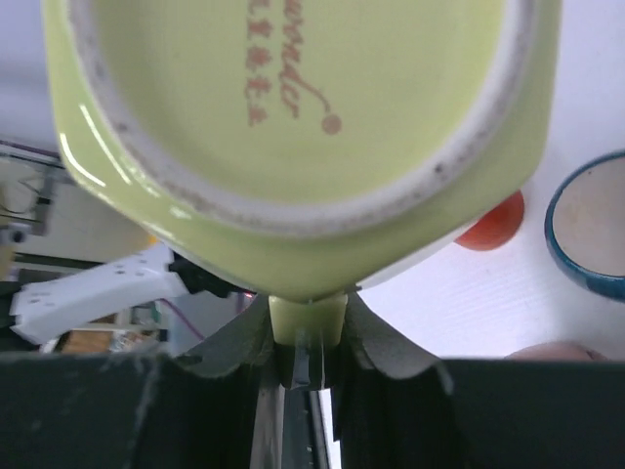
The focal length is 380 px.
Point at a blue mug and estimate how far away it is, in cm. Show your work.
Pixel: (584, 220)
Endpoints: (584, 165), (584, 287)
Size in the image = 287 - 165 = 122 px
Physical size ~ 6.8 cm
Depth = focal length * physical size / size in the image = 380 * 6.8 / 122 = 21.2 cm
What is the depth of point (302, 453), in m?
0.453
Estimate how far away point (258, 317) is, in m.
0.099
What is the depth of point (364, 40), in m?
0.067
